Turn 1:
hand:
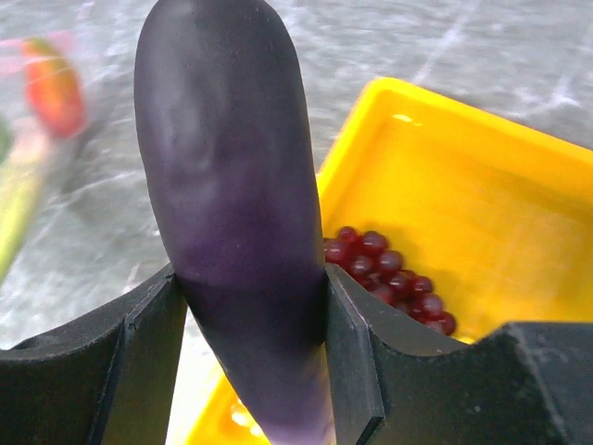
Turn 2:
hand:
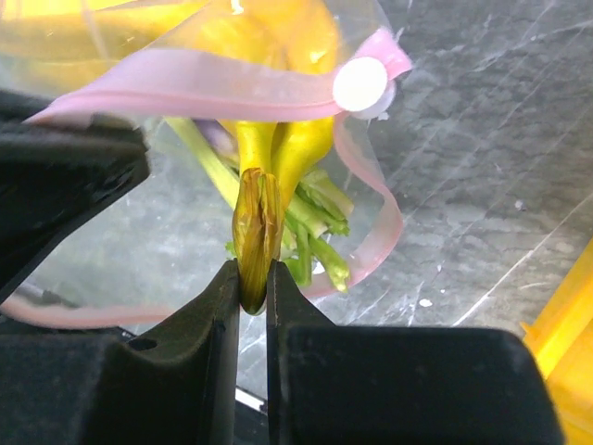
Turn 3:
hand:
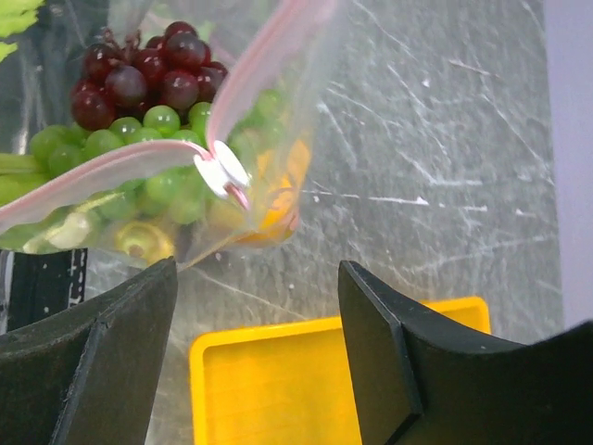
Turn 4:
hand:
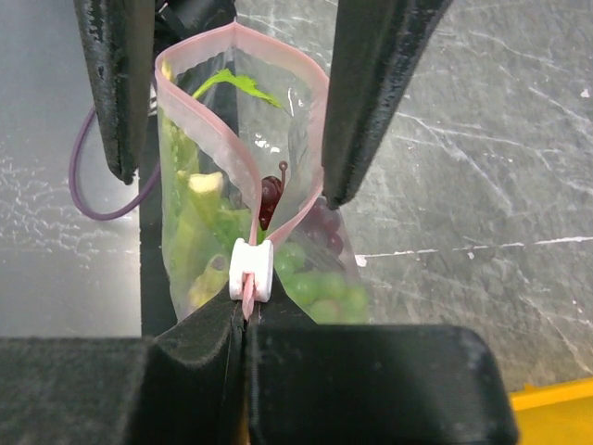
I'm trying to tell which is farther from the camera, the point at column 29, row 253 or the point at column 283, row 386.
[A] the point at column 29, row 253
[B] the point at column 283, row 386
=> A
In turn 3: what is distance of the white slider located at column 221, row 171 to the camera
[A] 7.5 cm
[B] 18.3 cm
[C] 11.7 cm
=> C
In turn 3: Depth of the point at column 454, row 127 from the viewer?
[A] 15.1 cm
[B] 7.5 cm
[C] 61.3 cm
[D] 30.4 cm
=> C
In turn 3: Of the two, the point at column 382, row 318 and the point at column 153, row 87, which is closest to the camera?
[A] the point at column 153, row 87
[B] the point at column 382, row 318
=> B
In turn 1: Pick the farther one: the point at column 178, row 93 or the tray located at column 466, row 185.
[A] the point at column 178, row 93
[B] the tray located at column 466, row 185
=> B
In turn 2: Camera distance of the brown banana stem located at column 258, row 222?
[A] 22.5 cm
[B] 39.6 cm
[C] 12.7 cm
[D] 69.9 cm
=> C
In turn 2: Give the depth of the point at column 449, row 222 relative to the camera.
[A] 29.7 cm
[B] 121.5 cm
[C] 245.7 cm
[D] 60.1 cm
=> A
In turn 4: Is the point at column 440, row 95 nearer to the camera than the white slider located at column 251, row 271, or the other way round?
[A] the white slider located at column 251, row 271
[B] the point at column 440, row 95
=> A
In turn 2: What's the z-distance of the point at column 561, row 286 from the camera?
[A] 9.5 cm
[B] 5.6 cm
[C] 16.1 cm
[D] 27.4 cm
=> D
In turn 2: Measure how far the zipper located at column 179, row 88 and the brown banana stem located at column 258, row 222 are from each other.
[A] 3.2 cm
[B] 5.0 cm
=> B
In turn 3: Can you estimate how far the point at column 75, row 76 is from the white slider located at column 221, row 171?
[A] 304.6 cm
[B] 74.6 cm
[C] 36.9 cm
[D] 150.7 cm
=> C
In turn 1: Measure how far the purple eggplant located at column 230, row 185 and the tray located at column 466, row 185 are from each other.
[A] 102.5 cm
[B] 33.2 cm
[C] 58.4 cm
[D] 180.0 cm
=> B
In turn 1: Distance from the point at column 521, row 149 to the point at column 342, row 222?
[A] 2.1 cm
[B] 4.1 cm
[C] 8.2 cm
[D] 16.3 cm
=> D
